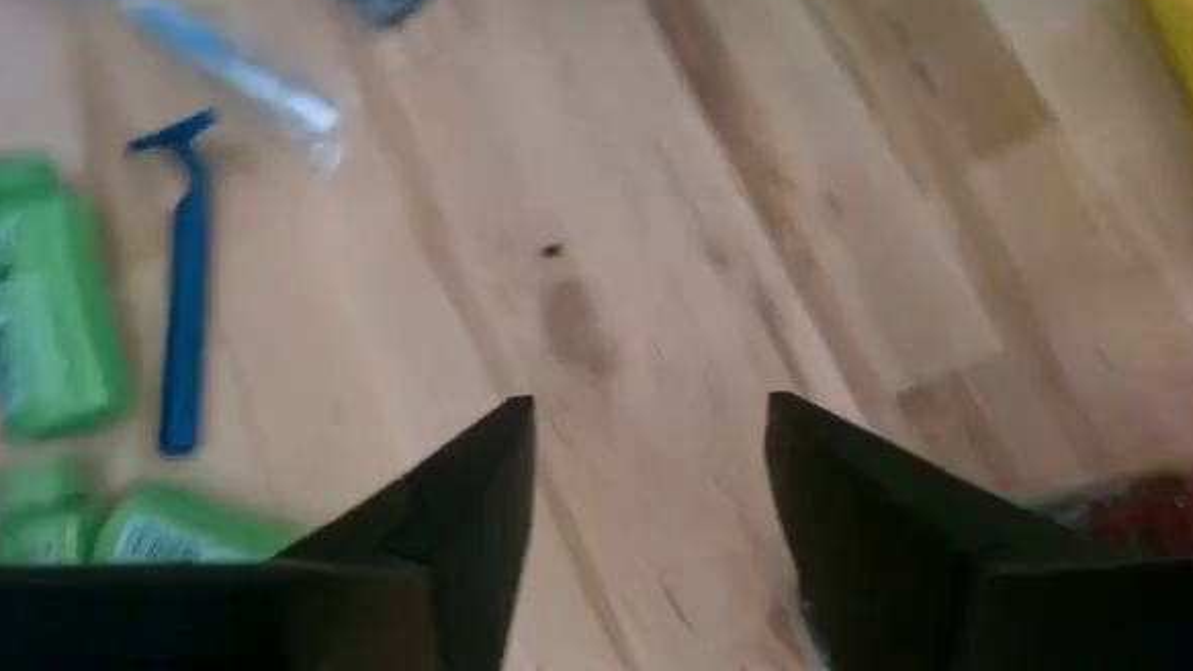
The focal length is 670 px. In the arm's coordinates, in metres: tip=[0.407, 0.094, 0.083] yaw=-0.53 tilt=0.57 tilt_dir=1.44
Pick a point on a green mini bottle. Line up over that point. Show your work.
Green mini bottle: at (46, 514)
Going straight down, the gripper lands at: (708, 415)
Offset right in the image ≈ -0.200 m
Offset up in the image ≈ -0.030 m
Image right, in the arm's axes = (cos(yaw), sin(yaw)) = (cos(-0.53), sin(-0.53)) = (0.863, -0.506)
Image up, in the arm's axes = (-sin(yaw), cos(yaw)) = (0.506, 0.863)
Move = offset right × image right + offset up × image up = -0.200 × (0.863, -0.506) + (-0.030) × (0.506, 0.863) = (-0.188, 0.075) m
New position = tip + move = (0.407, 0.094) + (-0.188, 0.075) = (0.219, 0.169) m
Length of the move = √((-0.188)² + 0.075²) = 0.202 m
Lined up before moving (within 0.02 m)? 0.202 ≥ 0.02, so no
